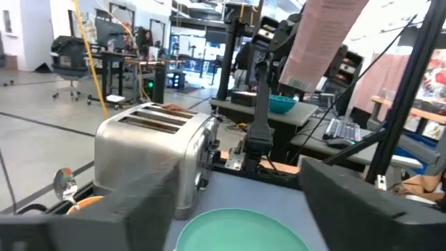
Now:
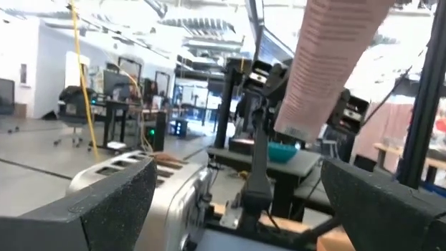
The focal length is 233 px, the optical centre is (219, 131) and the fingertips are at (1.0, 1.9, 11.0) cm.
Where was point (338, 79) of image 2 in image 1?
[335, 39]
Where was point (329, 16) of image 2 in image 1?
out of view
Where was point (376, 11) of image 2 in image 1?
out of view
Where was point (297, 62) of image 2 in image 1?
[303, 27]
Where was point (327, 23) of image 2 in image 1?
out of view
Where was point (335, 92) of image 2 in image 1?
[333, 50]
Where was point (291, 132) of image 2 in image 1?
[294, 84]
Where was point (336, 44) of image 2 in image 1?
[337, 12]
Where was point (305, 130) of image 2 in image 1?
[305, 82]
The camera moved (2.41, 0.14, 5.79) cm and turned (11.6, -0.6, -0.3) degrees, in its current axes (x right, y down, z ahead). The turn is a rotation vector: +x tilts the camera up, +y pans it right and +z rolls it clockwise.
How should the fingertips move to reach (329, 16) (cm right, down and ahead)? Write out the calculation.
In image 1: out of view, so can't triangulate
Estimated depth: about 15.2 cm
Right of the camera: about 7.3 cm
Down from the camera: about -7.6 cm
Offset = (right, down, depth) - fingertips = (7.3, -7.6, 15.2) - (1.0, 1.9, 11.0) = (6.3, -9.5, 4.2) cm
Between the fingers? no
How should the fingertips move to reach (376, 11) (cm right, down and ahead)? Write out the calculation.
In image 1: out of view, so can't triangulate
Estimated depth: about 14.0 cm
Right of the camera: about 9.6 cm
Down from the camera: about -7.3 cm
Offset = (right, down, depth) - fingertips = (9.6, -7.3, 14.0) - (1.0, 1.9, 11.0) = (8.6, -9.2, 3.0) cm
Between the fingers? no
